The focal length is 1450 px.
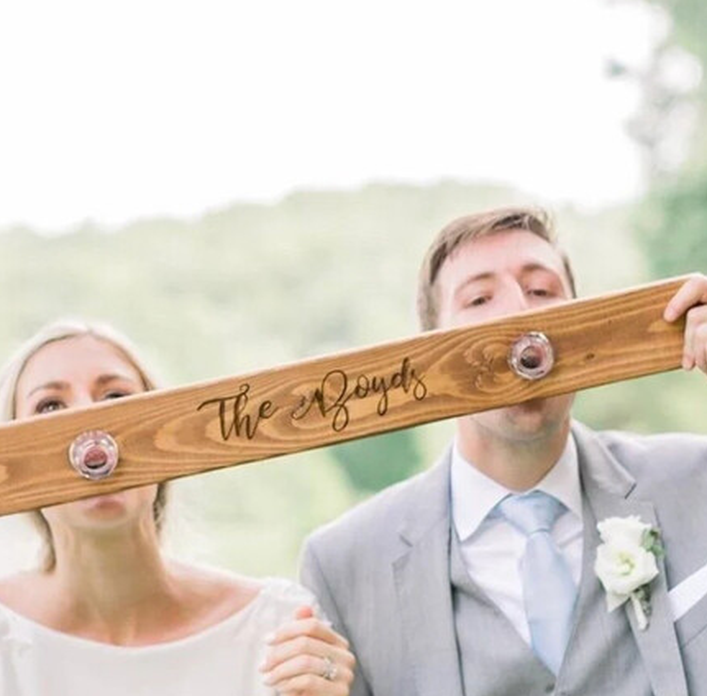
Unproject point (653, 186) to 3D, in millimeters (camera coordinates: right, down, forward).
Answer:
(1919, -1030, 9340)

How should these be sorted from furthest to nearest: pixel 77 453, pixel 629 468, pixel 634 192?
pixel 634 192 → pixel 629 468 → pixel 77 453

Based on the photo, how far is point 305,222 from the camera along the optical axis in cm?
974

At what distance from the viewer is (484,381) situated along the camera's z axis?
210cm

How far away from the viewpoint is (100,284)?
9.63m

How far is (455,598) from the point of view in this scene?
2.35 meters

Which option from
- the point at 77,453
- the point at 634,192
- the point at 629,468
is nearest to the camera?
the point at 77,453

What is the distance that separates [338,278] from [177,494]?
6.96 meters

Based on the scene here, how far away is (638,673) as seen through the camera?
2.22 metres

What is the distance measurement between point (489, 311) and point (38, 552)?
3.11 feet

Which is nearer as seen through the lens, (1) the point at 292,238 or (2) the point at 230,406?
(2) the point at 230,406

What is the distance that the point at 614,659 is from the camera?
2.24 metres

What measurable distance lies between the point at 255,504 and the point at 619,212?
308cm

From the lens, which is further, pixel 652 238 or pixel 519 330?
pixel 652 238

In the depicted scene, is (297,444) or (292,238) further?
(292,238)

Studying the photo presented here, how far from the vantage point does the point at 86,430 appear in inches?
82.6

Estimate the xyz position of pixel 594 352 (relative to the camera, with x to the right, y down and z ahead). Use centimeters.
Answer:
(35, 1, 212)

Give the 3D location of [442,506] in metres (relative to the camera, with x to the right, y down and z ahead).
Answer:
(0.15, 0.27, 2.44)

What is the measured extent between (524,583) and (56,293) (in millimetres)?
7710

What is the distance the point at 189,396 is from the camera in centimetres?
210

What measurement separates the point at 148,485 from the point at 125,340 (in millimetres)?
414

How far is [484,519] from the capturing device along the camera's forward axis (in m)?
2.41

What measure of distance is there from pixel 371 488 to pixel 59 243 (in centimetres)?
263
